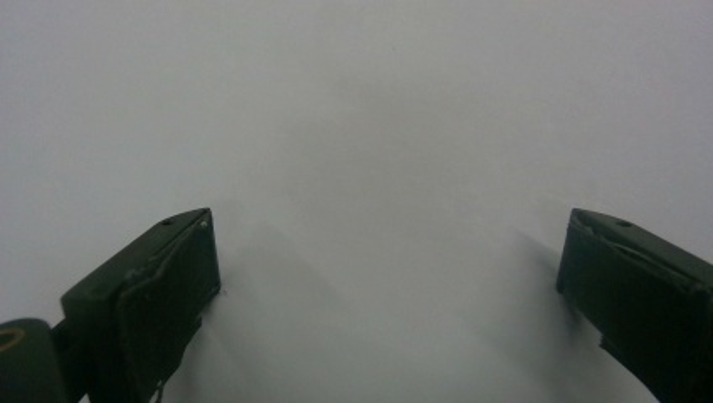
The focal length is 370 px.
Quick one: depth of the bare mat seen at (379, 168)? 11.6 cm.
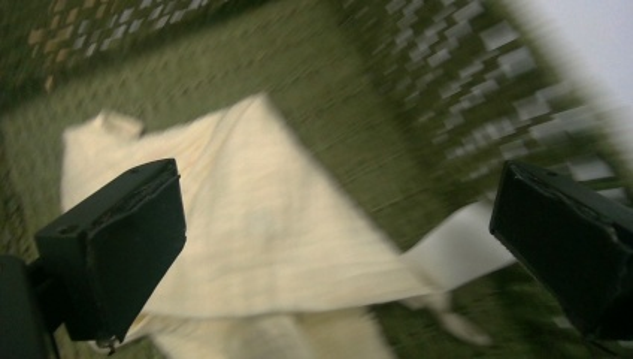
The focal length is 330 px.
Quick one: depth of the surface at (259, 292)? 19.4 cm.
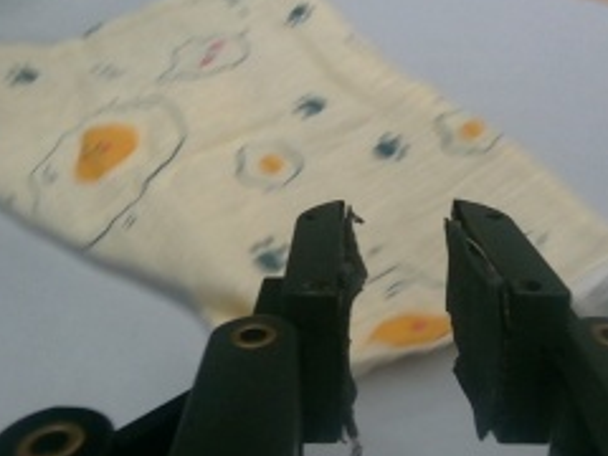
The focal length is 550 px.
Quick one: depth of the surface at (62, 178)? 28.4 cm.
